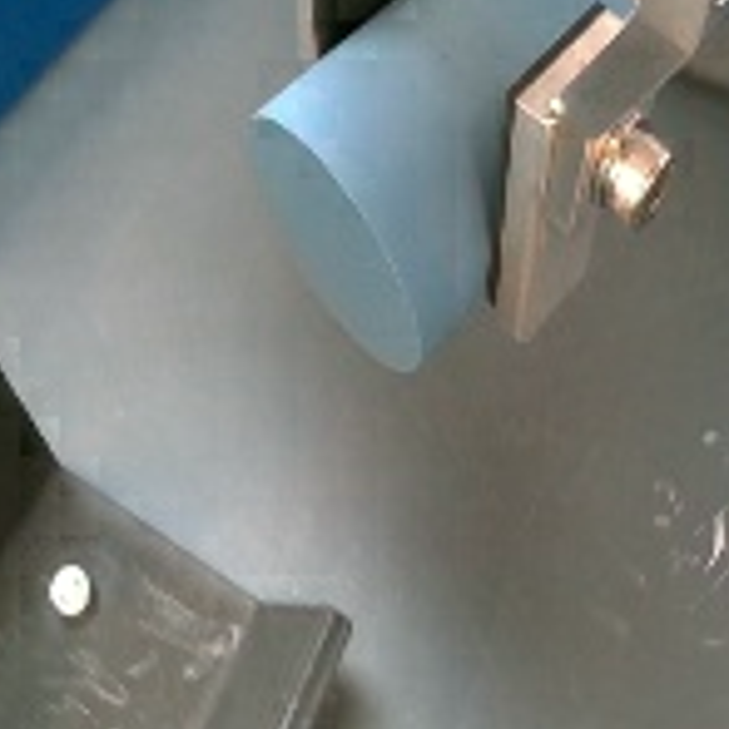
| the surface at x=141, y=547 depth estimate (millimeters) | 220 |
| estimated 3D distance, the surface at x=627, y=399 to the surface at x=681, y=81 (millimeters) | 112 |
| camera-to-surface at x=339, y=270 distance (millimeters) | 133 |
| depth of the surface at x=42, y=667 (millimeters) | 208 |
